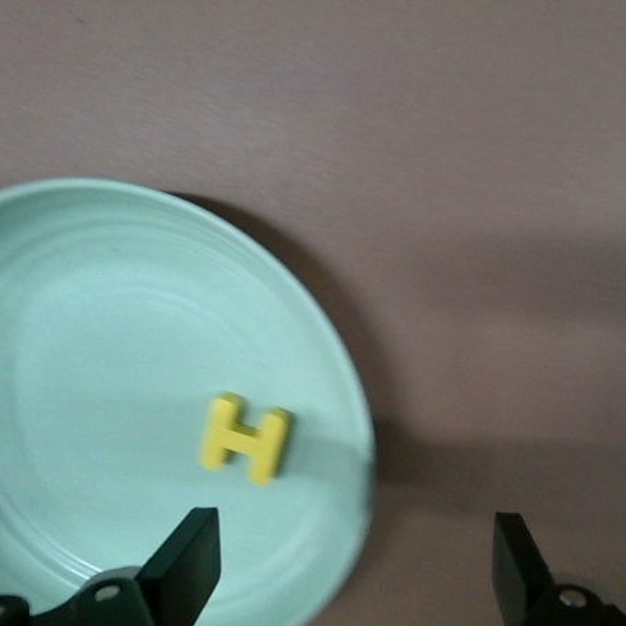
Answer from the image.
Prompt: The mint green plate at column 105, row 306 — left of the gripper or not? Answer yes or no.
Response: Yes.

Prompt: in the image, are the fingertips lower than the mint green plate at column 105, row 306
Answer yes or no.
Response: Yes.

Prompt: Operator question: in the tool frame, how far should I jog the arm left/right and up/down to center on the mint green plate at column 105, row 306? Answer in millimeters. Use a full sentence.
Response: In the tool frame, pointing the fingers straight at the mint green plate at column 105, row 306 calls for a shift of 104 millimeters left and 71 millimeters up.

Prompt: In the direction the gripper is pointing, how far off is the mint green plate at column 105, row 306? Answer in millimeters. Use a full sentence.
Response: Along the gripper's pointing direction, the mint green plate at column 105, row 306 lies ahead of the fingertips by 57 millimeters.

